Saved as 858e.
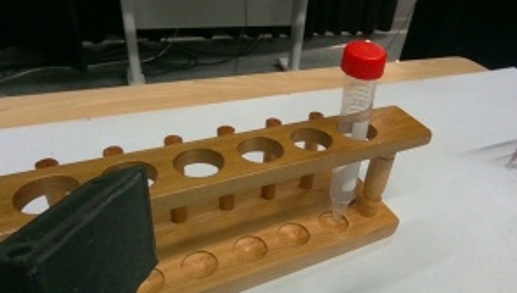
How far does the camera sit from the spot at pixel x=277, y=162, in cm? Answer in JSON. {"estimate_cm": 18.1}
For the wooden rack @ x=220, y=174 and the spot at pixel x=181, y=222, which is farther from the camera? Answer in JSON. {"estimate": "spot at pixel x=181, y=222"}
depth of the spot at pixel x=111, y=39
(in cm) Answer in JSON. {"estimate_cm": 210.4}
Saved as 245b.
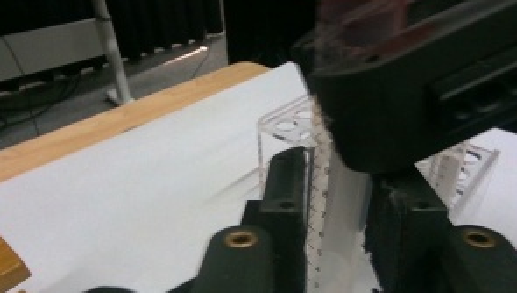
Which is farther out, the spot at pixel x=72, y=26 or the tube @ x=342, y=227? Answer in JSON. {"estimate": "spot at pixel x=72, y=26"}
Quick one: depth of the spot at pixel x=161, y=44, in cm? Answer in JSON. {"estimate_cm": 238.9}
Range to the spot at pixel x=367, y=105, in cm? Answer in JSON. {"estimate_cm": 6.9}
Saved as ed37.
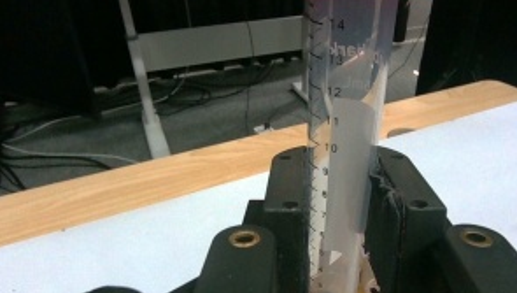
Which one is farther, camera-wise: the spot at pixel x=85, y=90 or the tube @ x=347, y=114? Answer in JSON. {"estimate": "spot at pixel x=85, y=90"}
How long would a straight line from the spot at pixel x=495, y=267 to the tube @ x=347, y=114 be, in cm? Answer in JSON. {"estimate_cm": 3.6}
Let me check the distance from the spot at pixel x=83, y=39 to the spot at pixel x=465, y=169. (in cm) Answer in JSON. {"estimate_cm": 194.3}
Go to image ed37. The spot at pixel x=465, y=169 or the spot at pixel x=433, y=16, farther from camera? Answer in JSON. {"estimate": "spot at pixel x=433, y=16"}
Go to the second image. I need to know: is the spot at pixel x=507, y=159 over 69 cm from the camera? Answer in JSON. {"estimate": false}
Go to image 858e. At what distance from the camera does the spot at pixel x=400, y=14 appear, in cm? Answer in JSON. {"estimate_cm": 262.2}
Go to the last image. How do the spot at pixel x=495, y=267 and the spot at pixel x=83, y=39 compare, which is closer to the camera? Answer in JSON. {"estimate": "spot at pixel x=495, y=267"}
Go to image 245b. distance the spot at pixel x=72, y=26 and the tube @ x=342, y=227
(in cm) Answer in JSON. {"estimate_cm": 177.2}
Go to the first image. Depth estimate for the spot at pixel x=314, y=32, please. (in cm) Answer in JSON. {"estimate_cm": 238.4}
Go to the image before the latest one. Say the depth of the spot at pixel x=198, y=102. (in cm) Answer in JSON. {"estimate_cm": 48.0}
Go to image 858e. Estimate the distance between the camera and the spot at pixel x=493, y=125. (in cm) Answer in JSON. {"estimate_cm": 40.6}
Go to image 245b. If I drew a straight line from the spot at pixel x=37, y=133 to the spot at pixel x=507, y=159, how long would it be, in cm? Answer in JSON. {"estimate_cm": 173.8}
